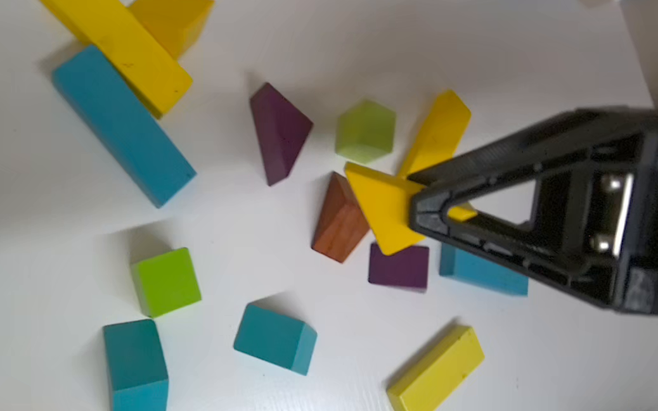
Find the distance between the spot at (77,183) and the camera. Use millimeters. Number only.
224
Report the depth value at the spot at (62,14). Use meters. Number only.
0.226
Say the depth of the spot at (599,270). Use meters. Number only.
0.180
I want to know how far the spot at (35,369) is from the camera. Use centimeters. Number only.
19.6
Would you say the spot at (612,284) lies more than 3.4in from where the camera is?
Yes
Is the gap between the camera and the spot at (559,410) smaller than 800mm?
Yes
